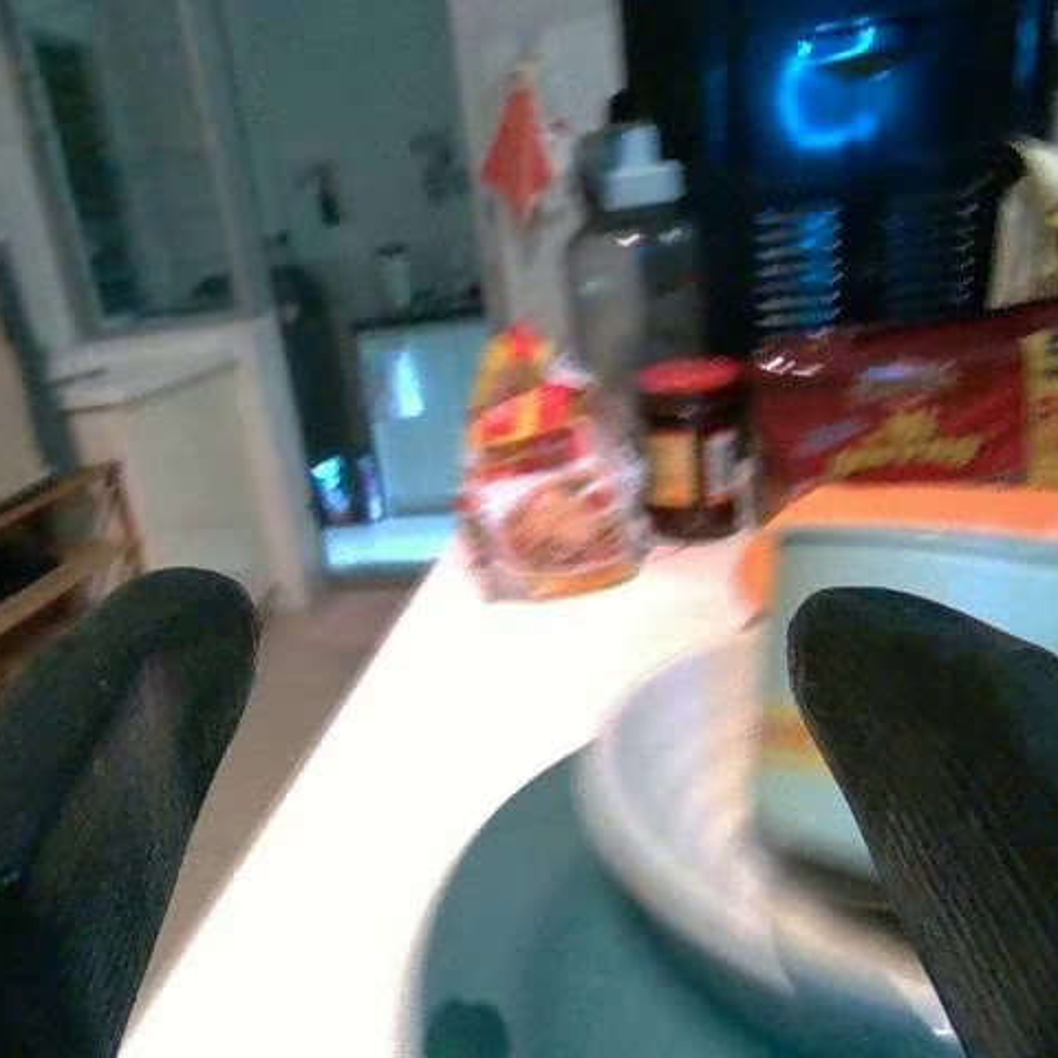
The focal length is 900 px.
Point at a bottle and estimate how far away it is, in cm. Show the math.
Pixel: (633, 258)
Edge pixels: (570, 284), (700, 279)
Apparent size = sqrt((700 - 570)**2 + (284 - 279)**2) = 130 px
Physical size ~ 8.5 cm
Distance = focal length * physical size / apparent size = 900 * 8.5 / 130 = 58.8 cm
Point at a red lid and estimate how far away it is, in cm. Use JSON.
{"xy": [673, 375], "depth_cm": 54.7}
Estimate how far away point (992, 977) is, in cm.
7.0
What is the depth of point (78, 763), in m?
0.06
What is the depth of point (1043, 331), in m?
0.44
